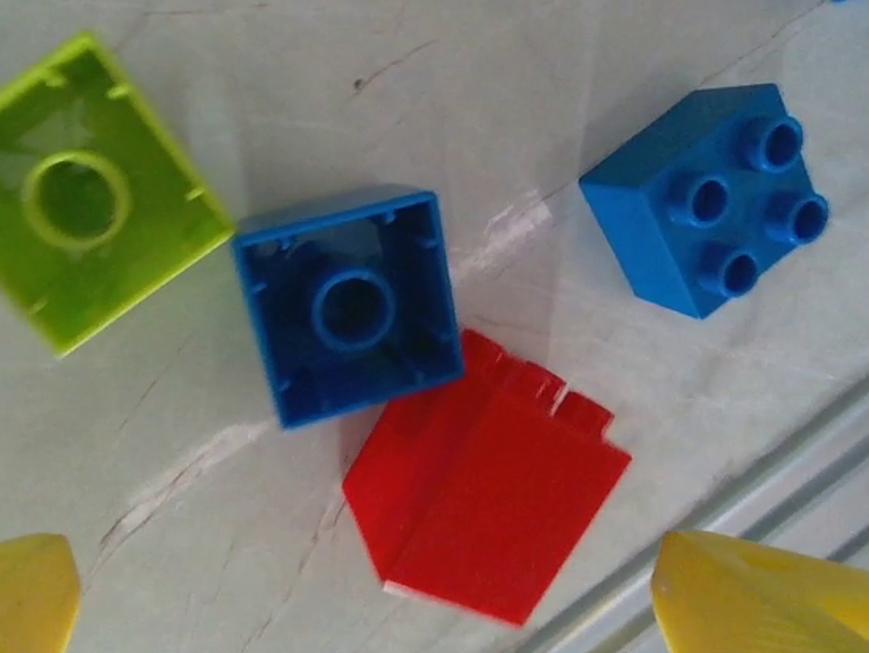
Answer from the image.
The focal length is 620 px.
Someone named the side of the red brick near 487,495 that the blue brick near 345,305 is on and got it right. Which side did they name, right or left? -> left
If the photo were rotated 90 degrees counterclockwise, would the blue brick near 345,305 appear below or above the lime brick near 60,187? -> above
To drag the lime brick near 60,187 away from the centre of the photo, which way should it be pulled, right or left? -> left
